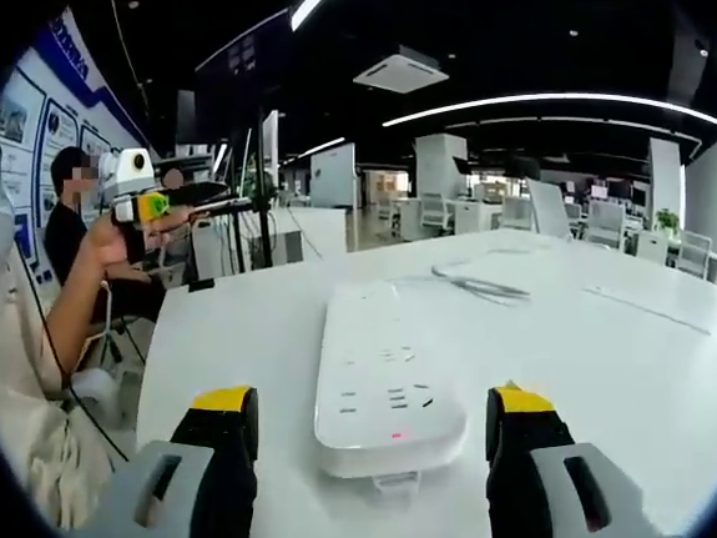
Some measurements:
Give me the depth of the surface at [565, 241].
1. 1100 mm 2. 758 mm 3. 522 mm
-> 2
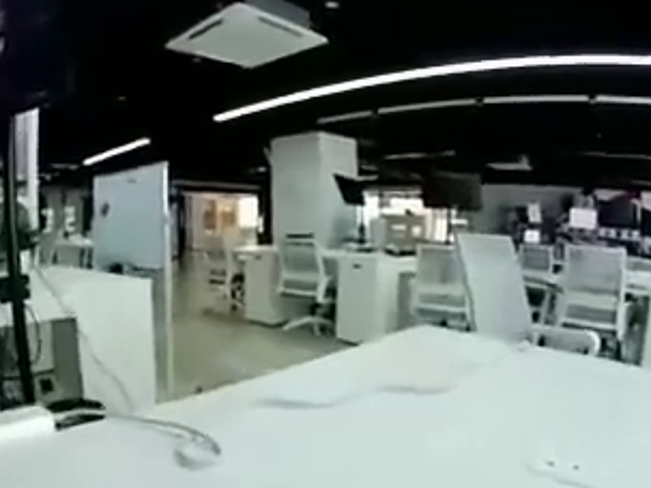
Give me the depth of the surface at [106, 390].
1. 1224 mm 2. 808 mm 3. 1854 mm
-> 3
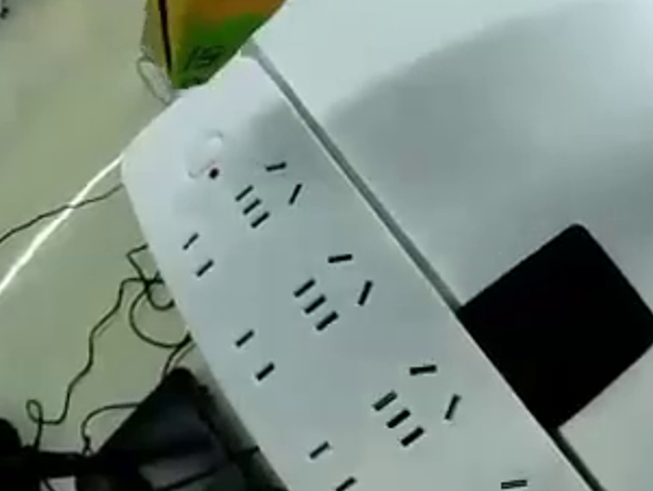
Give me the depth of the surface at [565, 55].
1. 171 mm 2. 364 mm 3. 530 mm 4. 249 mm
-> 1
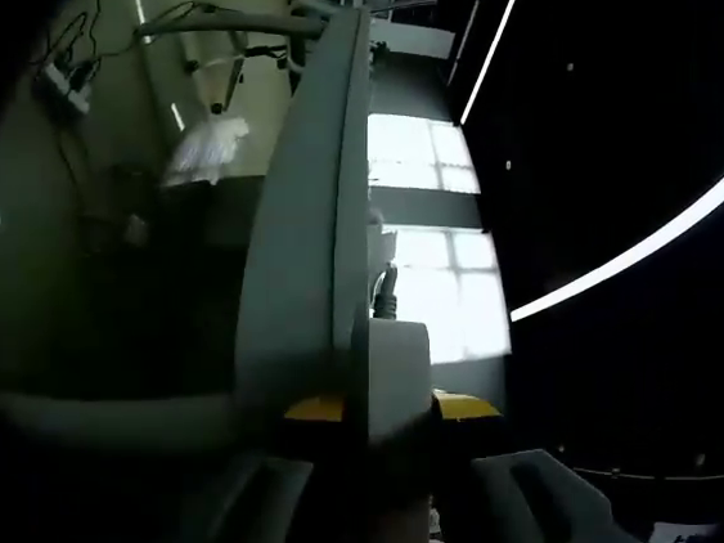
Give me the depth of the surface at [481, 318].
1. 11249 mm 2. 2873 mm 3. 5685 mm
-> 2
